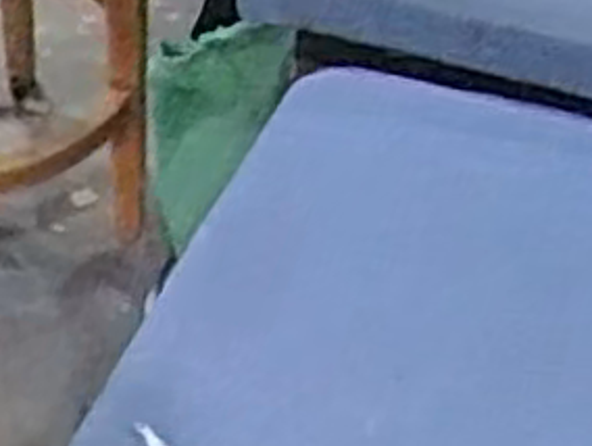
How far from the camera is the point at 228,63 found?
0.991 metres

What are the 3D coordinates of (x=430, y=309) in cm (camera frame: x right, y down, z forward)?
(5.9, 3.8, 64.0)

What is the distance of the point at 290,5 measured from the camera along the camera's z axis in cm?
77.7

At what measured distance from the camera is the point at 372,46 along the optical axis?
772 mm

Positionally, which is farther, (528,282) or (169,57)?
(169,57)

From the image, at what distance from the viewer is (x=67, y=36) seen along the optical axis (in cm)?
197.8

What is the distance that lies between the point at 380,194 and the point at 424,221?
27 millimetres

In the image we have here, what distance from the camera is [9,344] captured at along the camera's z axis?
158.3cm

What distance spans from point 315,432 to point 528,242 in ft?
0.460

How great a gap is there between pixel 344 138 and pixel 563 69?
0.119 meters

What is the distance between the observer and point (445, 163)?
703 mm

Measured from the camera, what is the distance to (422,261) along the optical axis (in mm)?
657

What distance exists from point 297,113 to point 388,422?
20.2 cm

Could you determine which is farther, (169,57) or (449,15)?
(169,57)

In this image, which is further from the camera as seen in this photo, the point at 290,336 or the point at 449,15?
the point at 449,15

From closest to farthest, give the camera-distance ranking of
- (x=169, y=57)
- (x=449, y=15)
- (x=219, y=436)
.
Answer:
1. (x=219, y=436)
2. (x=449, y=15)
3. (x=169, y=57)

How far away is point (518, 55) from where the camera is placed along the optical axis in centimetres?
75.2

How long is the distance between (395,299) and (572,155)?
0.128 metres

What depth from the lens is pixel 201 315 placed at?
63.8 centimetres

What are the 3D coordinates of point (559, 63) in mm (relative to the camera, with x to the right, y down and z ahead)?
(133, -81, 746)

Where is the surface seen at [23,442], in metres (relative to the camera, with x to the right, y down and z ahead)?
(-0.285, 0.231, 1.493)

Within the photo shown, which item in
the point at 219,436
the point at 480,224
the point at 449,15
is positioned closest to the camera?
the point at 219,436

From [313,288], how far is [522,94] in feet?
0.579
